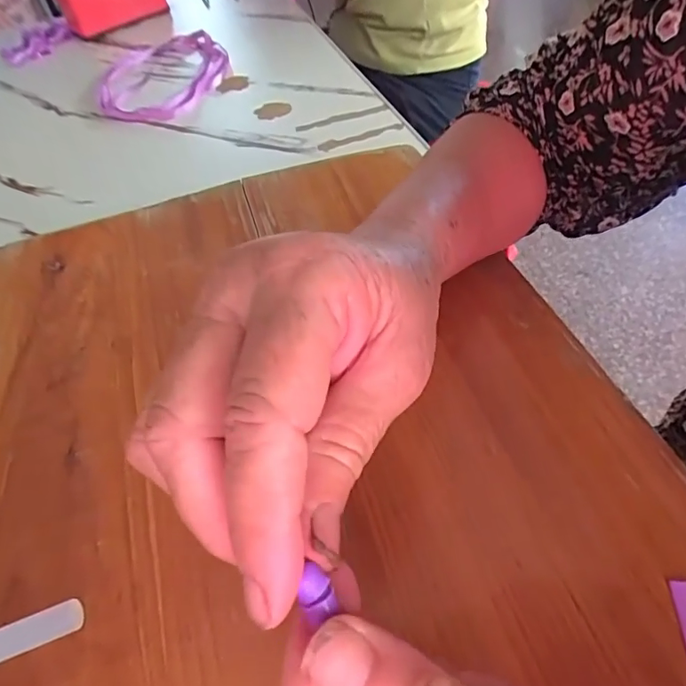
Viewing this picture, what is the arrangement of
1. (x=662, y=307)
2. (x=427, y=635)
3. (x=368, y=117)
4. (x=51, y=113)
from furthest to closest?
1. (x=662, y=307)
2. (x=51, y=113)
3. (x=368, y=117)
4. (x=427, y=635)

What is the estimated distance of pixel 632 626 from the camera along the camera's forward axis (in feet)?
0.585

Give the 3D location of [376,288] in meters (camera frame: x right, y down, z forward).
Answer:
(0.009, -0.015, 0.135)

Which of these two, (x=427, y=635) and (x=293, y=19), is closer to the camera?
(x=427, y=635)

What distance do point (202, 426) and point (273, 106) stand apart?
0.540 metres

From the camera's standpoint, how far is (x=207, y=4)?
859mm

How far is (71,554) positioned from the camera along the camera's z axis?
0.697ft

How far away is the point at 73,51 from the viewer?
75.9 centimetres

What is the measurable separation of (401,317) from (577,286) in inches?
50.25

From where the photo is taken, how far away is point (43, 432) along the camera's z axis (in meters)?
0.256

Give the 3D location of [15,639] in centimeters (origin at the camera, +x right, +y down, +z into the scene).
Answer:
(-12.4, 11.2, 18.9)

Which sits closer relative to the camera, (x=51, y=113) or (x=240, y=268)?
(x=240, y=268)

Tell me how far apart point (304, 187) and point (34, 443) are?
9.54 inches

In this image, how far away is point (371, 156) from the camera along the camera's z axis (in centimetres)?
39.7

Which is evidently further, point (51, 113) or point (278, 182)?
point (51, 113)

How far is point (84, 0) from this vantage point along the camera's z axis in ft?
2.712

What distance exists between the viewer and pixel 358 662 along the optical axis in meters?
0.105

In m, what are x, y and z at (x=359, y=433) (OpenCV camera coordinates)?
(0.004, 0.024, 0.134)

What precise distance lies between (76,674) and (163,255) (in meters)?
0.239

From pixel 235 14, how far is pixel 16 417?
0.795 metres

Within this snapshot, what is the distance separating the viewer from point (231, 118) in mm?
562

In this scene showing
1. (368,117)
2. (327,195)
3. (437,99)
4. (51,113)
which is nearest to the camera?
(327,195)

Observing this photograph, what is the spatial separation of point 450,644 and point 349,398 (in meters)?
0.108
